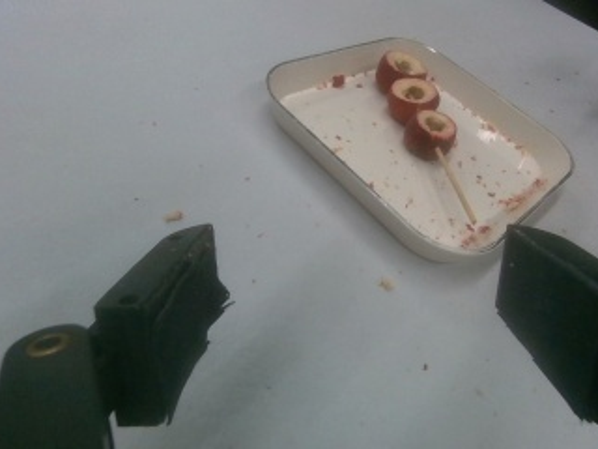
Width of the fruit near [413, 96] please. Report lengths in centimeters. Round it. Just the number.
3
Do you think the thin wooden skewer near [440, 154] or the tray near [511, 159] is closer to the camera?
thin wooden skewer
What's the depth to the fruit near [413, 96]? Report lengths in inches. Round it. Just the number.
10
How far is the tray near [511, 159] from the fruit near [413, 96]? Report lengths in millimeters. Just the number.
74
